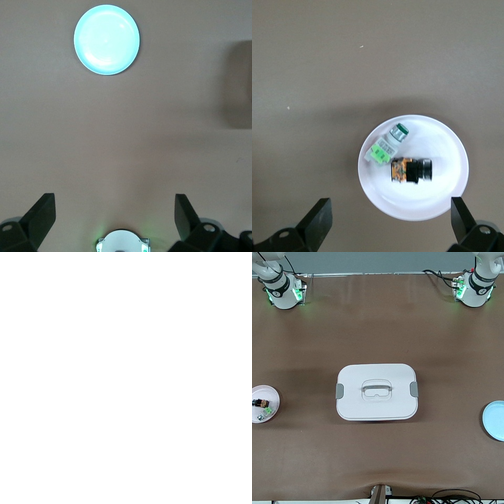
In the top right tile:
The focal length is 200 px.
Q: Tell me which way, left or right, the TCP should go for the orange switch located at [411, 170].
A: right
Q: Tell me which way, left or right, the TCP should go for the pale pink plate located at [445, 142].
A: right
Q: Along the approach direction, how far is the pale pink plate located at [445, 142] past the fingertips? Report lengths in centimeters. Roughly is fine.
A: 18
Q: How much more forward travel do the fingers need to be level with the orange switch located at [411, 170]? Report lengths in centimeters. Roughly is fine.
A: 16
